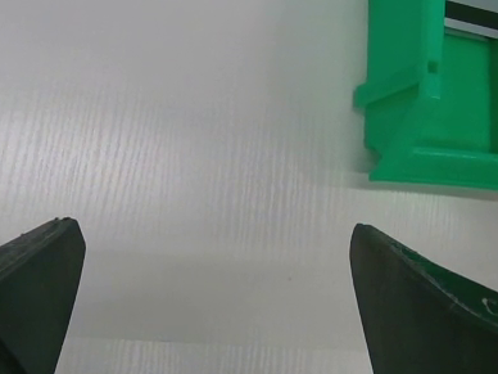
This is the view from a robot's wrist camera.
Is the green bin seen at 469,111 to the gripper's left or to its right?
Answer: Right.
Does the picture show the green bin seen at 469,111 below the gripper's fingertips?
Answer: No.
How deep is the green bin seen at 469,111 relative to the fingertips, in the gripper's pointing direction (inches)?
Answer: 7.0 in.
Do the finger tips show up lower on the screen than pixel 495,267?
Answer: No.
